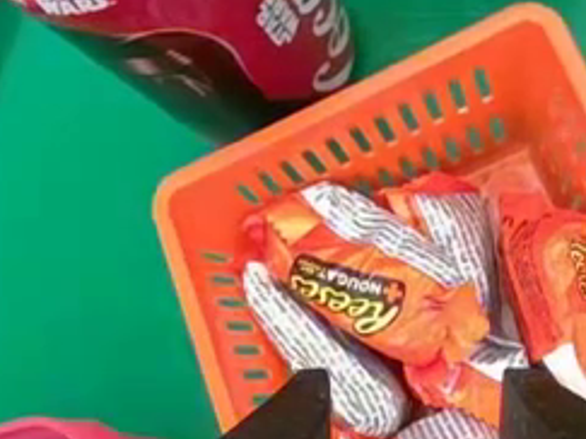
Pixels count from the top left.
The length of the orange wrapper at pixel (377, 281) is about 6.8cm.
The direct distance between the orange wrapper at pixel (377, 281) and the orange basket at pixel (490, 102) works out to 5.7cm.
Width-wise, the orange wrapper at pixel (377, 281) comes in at 3.2cm.
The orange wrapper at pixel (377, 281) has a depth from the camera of 20.9cm.
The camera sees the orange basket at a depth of 21.1cm.
